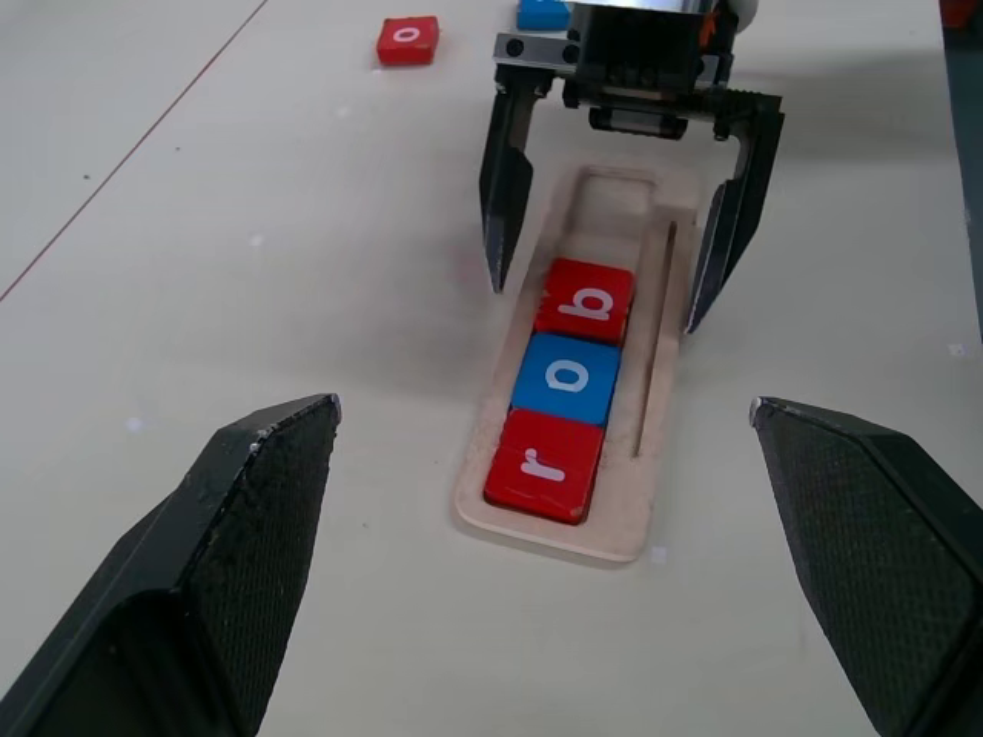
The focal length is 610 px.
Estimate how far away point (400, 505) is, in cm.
18.7
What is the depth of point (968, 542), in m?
0.060
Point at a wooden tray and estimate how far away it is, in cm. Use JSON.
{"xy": [608, 218], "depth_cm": 24.3}
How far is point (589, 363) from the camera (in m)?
0.203
